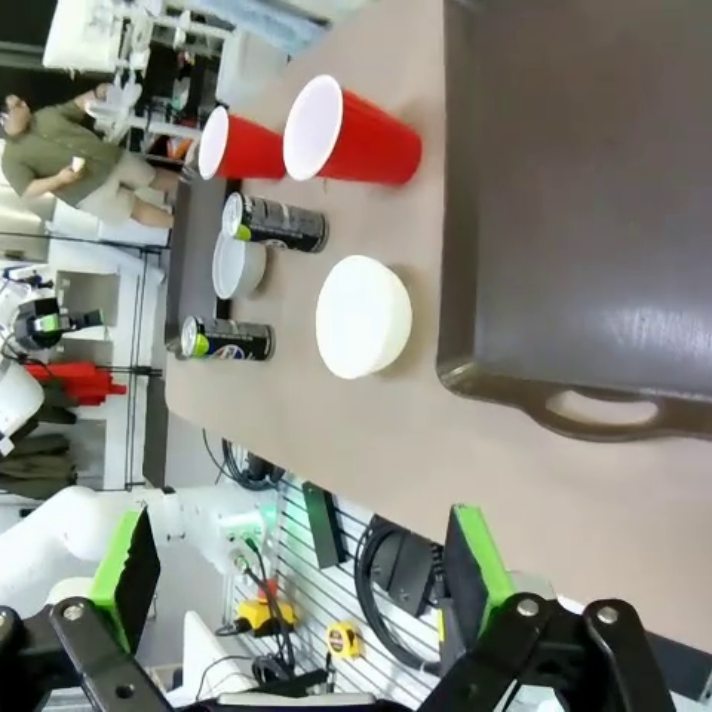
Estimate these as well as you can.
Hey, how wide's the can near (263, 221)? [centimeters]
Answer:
4.8
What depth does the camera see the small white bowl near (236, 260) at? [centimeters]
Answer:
74.5
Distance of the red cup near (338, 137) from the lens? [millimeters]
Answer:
414
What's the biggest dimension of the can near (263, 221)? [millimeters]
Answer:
123
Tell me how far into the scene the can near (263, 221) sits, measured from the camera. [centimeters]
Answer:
57.0
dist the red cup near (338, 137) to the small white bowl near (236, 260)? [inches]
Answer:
13.9
